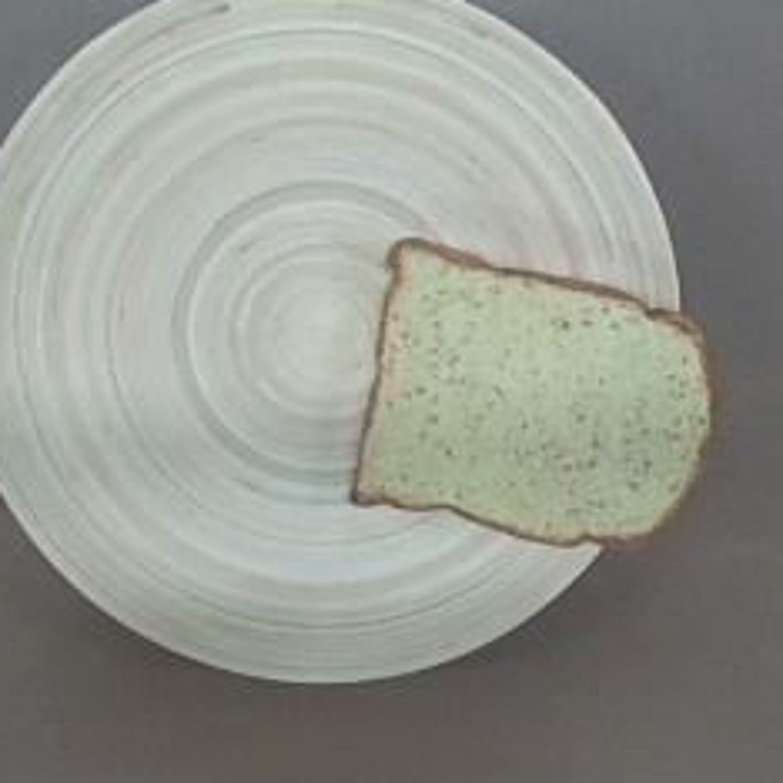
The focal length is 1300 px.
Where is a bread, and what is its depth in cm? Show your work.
Location: (530, 393)
Edges: (374, 367), (704, 441)
Size in the image = sqrt((704 - 374)**2 + (441 - 367)**2) = 338 px
True size ~ 14.0 cm
Distance from the camera = focal length * true size / size in the image = 1300 * 14.0 / 338 = 53.8 cm
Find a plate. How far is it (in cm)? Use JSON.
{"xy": [185, 319], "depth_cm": 56.3}
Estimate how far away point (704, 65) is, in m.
0.554
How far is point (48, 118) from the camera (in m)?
0.515
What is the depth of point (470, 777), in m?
0.624
